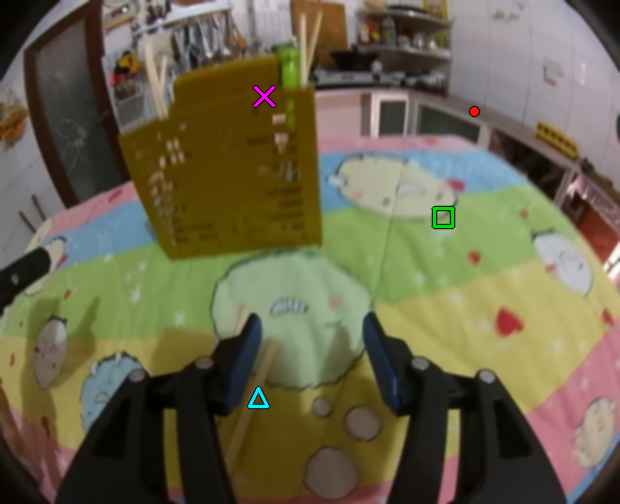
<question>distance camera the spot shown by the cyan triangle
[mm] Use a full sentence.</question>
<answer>From the lens, the spot shown by the cyan triangle is about 119mm away.</answer>
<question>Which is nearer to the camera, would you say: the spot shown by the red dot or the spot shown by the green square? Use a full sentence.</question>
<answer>From the camera's viewpoint, the closer of the spot shown by the red dot and the spot shown by the green square is the spot shown by the green square.</answer>
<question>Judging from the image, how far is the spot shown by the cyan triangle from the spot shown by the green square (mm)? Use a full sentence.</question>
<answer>The distance from the spot shown by the cyan triangle to the spot shown by the green square is 222mm.</answer>
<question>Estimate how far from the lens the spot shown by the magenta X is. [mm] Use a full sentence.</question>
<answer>The range from the camera to the spot shown by the magenta X is 123mm.</answer>
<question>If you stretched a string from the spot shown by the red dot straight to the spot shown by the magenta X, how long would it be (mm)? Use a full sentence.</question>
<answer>A straight line from the spot shown by the red dot to the spot shown by the magenta X would be 1315mm long.</answer>
